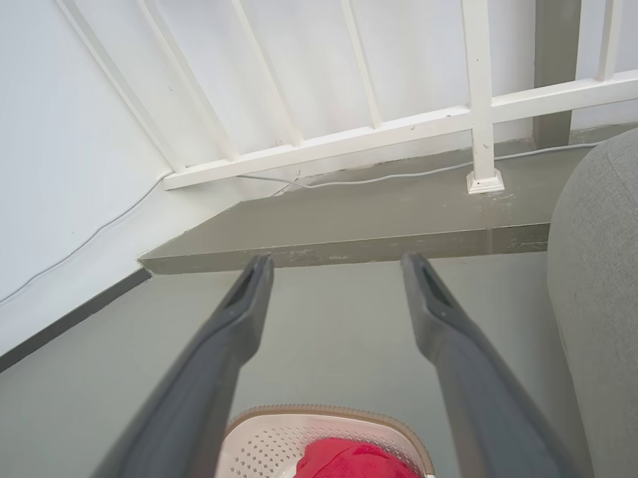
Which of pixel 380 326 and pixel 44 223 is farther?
pixel 44 223

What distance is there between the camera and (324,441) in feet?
1.364

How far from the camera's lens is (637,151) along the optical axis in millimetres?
280

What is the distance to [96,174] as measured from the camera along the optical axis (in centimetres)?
85.9

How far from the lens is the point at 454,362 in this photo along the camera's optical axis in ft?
0.233

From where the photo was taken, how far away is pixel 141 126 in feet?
2.811

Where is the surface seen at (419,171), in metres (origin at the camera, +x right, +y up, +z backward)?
(0.257, 0.172, -0.828)

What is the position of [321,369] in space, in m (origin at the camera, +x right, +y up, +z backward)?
(0.006, -0.237, -0.588)

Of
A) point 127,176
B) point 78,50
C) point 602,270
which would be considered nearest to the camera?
point 602,270

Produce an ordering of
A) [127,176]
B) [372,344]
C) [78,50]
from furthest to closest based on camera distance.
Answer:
[127,176] > [78,50] > [372,344]

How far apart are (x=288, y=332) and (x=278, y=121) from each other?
631 mm

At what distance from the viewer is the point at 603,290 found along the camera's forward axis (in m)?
0.262

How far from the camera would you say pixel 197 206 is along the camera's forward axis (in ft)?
3.362

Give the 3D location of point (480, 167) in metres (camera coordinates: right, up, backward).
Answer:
(0.332, 0.146, -0.659)

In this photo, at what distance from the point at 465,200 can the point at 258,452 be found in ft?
1.936

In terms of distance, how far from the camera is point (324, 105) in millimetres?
912

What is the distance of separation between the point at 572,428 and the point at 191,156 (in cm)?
100.4

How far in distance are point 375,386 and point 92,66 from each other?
92.9 centimetres

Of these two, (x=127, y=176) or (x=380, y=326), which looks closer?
(x=380, y=326)

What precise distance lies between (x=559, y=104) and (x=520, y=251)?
10.44 inches

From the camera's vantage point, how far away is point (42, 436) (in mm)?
705

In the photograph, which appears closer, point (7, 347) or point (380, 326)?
point (380, 326)

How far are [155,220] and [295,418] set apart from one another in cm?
78.7
